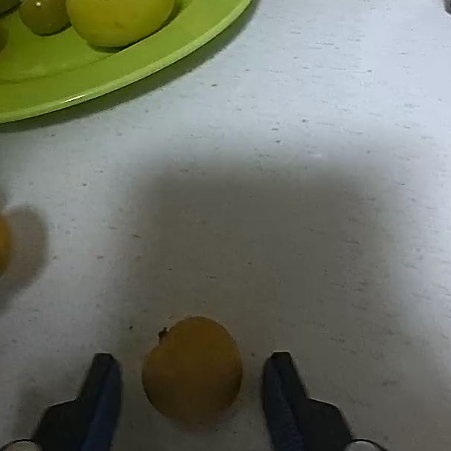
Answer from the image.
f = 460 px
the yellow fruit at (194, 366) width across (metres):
0.024
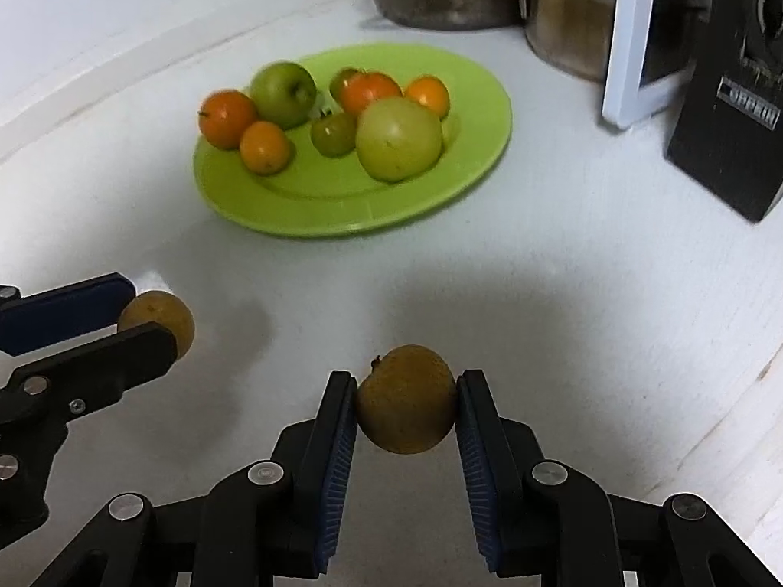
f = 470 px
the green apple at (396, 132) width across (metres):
0.048
